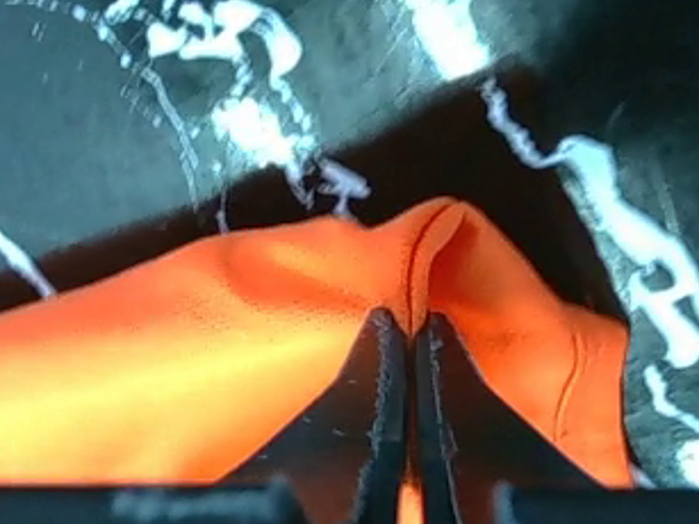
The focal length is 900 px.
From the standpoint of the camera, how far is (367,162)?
0.168 m

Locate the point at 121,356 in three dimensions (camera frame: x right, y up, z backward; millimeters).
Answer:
(-50, -21, -204)

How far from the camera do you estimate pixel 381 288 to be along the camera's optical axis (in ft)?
0.522

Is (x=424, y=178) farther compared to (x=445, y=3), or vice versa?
(x=424, y=178)

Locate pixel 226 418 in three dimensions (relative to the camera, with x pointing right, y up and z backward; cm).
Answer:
(-2.8, -3.5, -20.9)

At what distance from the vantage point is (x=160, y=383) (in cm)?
20.6

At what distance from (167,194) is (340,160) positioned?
0.144ft

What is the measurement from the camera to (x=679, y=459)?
182 mm

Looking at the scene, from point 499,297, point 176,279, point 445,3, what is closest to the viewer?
point 445,3

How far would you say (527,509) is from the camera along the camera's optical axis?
0.034 m

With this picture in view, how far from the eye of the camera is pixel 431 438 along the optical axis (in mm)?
94

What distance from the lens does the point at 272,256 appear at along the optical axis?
17.8 cm

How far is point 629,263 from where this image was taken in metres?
0.159

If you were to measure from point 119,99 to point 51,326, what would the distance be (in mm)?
64

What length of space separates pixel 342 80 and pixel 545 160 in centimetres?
3.9

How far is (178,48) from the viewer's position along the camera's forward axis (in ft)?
0.553

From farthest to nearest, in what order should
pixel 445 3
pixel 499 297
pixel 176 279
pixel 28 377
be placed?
pixel 28 377
pixel 176 279
pixel 499 297
pixel 445 3

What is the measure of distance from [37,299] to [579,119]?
14.9 cm

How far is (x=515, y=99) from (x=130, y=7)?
7.4cm

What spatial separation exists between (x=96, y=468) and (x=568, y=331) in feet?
0.440

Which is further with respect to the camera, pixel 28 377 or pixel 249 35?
pixel 28 377

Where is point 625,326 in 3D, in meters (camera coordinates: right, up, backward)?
(0.053, -0.012, -0.168)

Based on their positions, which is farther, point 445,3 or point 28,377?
point 28,377
